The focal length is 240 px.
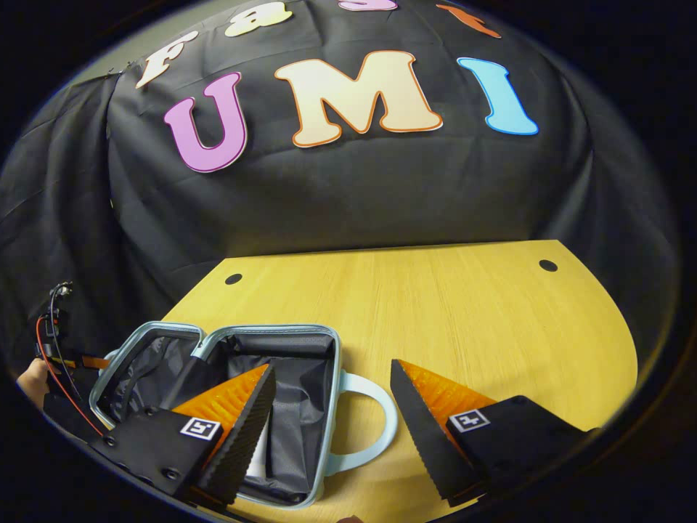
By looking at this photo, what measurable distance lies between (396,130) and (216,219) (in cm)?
56.2

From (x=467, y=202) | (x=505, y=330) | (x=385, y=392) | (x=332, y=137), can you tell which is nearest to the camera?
(x=385, y=392)

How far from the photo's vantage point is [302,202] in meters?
0.571

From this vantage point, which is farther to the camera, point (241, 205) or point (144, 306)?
point (144, 306)

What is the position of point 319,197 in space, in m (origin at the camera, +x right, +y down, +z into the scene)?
(-0.070, -0.184, 0.563)

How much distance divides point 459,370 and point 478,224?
17.94 inches

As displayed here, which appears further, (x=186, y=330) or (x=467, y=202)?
(x=467, y=202)

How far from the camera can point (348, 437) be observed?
22.5 cm

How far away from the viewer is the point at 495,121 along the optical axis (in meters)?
0.415

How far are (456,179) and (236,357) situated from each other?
26.33 inches

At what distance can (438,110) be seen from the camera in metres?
0.427

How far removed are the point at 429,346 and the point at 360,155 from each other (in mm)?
483

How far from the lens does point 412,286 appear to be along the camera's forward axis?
0.502 m

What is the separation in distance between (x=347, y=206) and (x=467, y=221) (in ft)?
1.087

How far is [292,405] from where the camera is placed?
10.15 inches

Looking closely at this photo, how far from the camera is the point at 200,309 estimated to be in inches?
19.37

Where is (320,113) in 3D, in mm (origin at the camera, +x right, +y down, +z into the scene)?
(-57, -398, 446)

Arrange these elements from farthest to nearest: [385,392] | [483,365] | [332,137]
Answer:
[332,137], [483,365], [385,392]

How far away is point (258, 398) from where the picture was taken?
0.101 meters

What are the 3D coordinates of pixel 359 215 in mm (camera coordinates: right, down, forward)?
(30, -134, 588)

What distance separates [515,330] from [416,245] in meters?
0.382

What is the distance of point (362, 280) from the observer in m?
0.543

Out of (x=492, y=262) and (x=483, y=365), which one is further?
(x=492, y=262)
